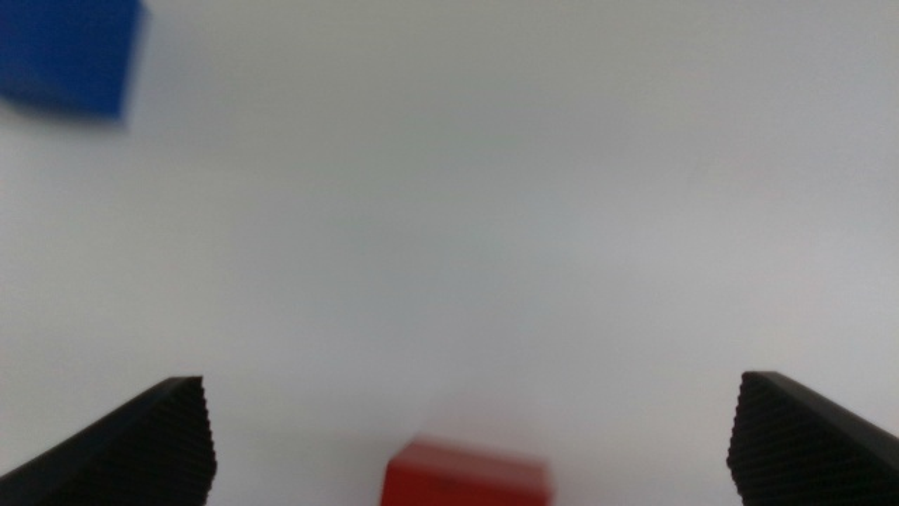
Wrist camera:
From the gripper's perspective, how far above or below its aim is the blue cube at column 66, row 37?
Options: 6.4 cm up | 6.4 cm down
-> 6.4 cm up
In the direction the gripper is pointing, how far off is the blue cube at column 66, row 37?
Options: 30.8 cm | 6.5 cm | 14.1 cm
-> 14.1 cm
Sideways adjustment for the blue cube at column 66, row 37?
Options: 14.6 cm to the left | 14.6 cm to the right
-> 14.6 cm to the left
